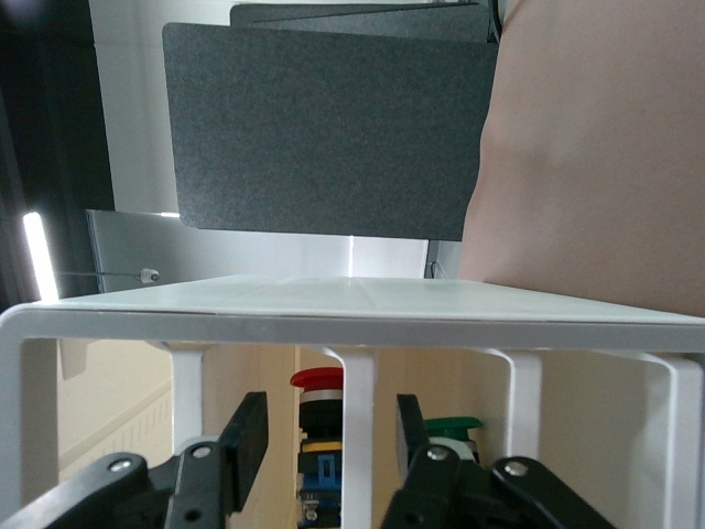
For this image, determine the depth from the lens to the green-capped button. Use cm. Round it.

22 cm or so.

